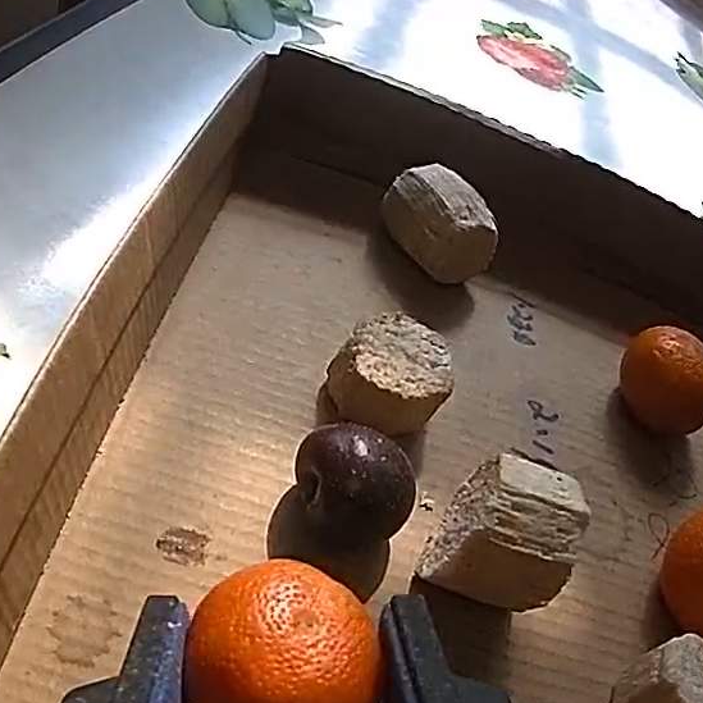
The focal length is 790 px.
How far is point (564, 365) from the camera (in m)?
0.226
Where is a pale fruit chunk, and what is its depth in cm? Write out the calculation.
Location: (507, 534)
Opposite edges: (481, 601), (537, 463)
Size in the image = sqrt((537 - 481)**2 + (601 - 463)**2) = 149 px
Actual size ~ 3.0 cm
Distance = focal length * actual size / size in the image = 790 * 3.0 / 149 = 15.9 cm
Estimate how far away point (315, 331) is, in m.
0.209
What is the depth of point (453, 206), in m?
0.218
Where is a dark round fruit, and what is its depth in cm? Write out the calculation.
Location: (357, 488)
Opposite edges: (341, 422), (372, 543)
Size in the image = sqrt((372 - 341)**2 + (543 - 422)**2) = 125 px
Actual size ~ 2.6 cm
Distance = focal length * actual size / size in the image = 790 * 2.6 / 125 = 16.4 cm
